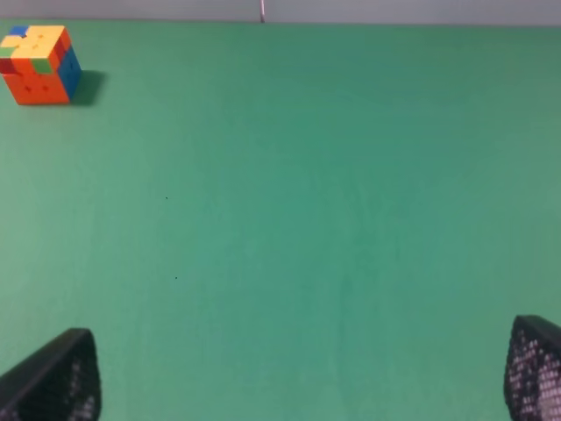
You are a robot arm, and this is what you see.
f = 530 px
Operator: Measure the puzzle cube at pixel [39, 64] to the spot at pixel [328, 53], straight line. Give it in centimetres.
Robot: 30.6 centimetres.
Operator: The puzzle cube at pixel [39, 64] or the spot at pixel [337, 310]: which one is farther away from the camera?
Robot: The puzzle cube at pixel [39, 64].
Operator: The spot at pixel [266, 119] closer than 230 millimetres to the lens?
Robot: No.
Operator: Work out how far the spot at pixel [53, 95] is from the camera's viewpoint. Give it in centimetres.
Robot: 54.9 centimetres.
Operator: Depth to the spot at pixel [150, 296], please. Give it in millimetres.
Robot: 400 millimetres.
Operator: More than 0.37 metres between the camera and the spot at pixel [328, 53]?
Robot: Yes.
